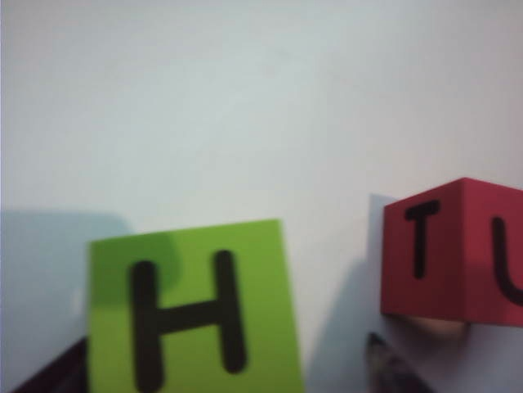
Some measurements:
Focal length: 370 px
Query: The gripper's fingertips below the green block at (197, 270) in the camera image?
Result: Yes.
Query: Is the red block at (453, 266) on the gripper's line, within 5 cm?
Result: No.
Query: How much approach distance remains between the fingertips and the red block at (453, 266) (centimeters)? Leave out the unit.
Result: 3.8
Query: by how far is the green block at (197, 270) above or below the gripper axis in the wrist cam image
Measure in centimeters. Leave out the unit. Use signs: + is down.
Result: -1.5
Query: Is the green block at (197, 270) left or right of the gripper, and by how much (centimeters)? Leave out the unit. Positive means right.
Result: -1.0
